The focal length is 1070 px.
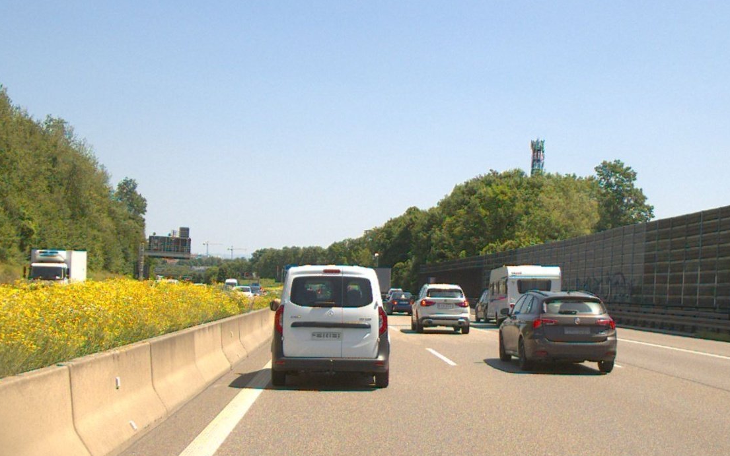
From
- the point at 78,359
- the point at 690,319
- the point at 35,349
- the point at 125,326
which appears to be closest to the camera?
the point at 35,349

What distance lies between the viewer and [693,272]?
46.5 metres

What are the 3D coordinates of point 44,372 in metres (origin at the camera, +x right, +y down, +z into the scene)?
(-2.44, 1.05, 8.12)

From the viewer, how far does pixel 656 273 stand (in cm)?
5166

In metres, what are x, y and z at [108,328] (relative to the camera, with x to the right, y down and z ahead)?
(-2.41, 0.90, 10.00)

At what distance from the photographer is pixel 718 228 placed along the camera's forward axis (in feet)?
144

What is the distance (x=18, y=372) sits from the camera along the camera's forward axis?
24.5 feet

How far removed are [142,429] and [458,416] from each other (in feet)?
13.3

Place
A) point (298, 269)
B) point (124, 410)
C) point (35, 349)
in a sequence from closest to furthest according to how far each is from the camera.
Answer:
point (35, 349) < point (124, 410) < point (298, 269)

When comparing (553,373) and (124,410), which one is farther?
(553,373)

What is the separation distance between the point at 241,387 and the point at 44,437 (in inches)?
329

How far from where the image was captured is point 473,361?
888 inches

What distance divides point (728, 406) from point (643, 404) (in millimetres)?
1137

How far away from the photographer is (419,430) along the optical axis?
11.3 metres

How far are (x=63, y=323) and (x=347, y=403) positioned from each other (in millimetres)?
5389

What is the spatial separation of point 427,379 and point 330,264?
3224mm

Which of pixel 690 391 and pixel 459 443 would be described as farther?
pixel 690 391

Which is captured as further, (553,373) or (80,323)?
(553,373)

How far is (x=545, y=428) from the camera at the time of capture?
462 inches

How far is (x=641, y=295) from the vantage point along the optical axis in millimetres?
53745

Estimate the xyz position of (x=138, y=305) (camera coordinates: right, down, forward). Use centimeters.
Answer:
(-300, 98, 1414)

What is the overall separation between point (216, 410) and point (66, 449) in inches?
196

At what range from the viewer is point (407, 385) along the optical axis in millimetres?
16840
